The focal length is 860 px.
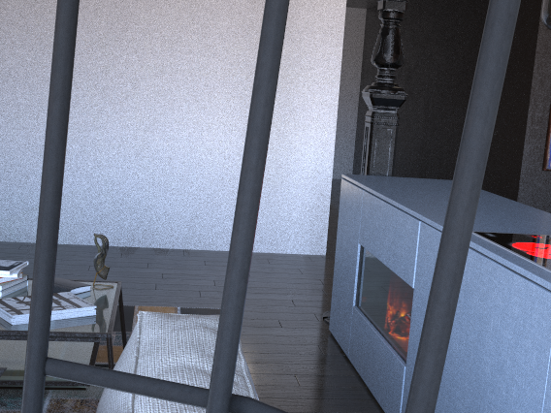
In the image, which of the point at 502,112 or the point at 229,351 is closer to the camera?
the point at 229,351

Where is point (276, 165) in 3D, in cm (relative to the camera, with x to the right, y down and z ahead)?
(1, -31, 650)

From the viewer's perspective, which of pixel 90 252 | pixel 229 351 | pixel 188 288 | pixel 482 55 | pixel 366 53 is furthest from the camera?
pixel 366 53

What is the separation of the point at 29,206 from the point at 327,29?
2.53 metres

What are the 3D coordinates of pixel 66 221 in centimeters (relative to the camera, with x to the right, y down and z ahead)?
(-153, 11, 636)

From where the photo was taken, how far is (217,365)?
0.43 m

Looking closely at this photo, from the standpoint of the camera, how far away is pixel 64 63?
0.49 m

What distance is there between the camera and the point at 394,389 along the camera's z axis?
325 cm

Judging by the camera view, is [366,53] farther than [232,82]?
Yes

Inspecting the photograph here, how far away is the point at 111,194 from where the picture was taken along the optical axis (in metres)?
6.37

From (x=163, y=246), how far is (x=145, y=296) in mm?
1483

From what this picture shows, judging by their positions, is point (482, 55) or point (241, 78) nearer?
point (482, 55)

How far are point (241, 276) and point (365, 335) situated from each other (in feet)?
11.1

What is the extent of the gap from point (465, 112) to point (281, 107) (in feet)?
7.86

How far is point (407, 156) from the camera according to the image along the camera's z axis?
32.3 ft

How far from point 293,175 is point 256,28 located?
43.6 inches

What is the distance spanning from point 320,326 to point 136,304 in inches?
41.0

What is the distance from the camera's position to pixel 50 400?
3277mm

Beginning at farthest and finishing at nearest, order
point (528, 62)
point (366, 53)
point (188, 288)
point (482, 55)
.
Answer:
point (366, 53)
point (528, 62)
point (188, 288)
point (482, 55)

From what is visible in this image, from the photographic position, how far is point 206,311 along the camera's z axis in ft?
15.5

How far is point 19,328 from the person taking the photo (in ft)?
9.33

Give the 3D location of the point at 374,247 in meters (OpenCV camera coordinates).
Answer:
(0.42, 0.18, 3.66)

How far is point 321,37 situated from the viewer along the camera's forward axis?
6.40 m
